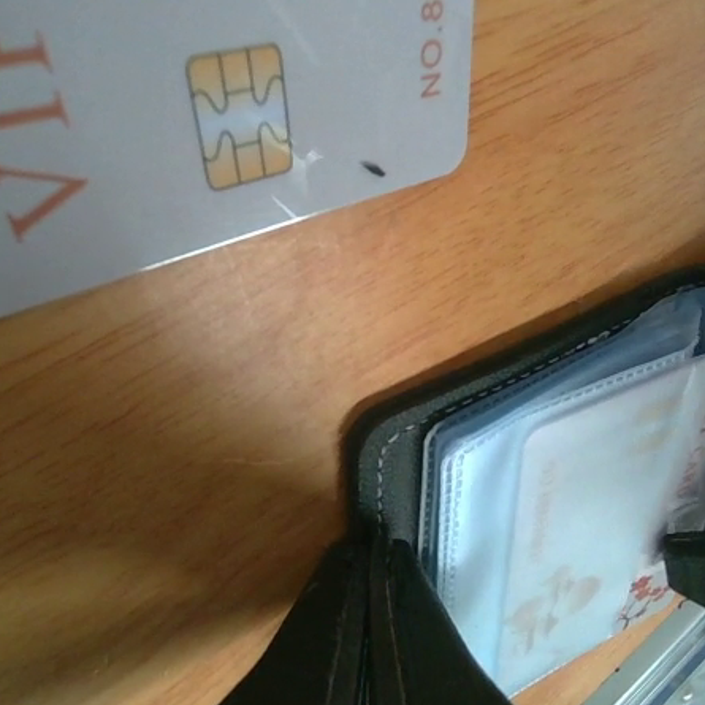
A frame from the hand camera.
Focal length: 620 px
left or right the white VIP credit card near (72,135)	Left
